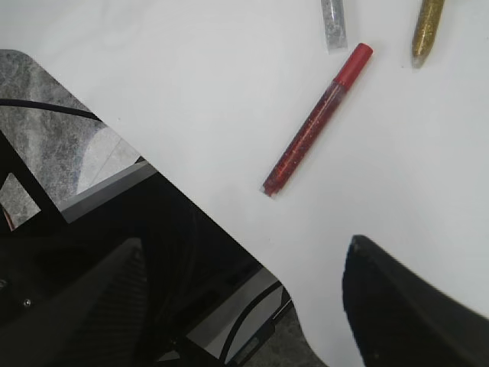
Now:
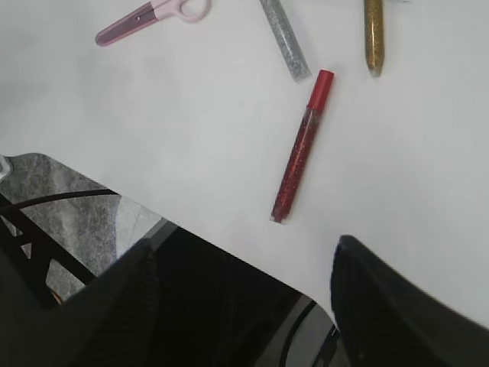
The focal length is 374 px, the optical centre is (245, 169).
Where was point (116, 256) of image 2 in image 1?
[77, 189]
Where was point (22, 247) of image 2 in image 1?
out of view
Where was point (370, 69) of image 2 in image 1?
[414, 57]
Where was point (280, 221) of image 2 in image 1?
[270, 194]
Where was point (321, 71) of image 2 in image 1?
[360, 44]
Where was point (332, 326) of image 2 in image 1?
[279, 308]
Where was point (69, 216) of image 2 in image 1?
[38, 137]
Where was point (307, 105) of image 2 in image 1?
[334, 79]
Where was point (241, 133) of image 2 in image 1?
[253, 89]
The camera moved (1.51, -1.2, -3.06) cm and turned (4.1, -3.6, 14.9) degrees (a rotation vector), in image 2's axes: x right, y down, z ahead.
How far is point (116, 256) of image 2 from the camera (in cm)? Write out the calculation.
Match in image 1: (77, 189)
Lens distortion: small
Corrected for the turn = (77, 189) rotated by (-4.1, 3.6, -14.9) degrees = (117, 254)
Shift in y = 254 - 256 = -2 px, too small to triangulate
Estimated depth ≈ 124.5 cm
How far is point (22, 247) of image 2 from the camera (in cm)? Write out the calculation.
Match in image 1: out of view, so can't triangulate
Estimated depth ≈ 47.7 cm
